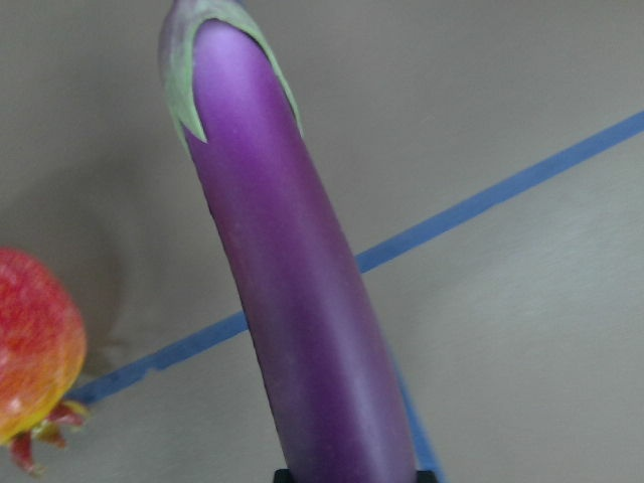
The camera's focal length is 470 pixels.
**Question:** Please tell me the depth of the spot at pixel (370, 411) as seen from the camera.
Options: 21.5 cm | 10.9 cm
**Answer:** 10.9 cm

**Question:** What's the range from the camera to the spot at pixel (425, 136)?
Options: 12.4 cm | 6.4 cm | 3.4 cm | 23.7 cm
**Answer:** 23.7 cm

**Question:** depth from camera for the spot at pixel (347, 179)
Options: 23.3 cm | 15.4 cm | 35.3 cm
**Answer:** 23.3 cm

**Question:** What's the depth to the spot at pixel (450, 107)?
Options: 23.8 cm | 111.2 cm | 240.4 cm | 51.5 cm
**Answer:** 23.8 cm

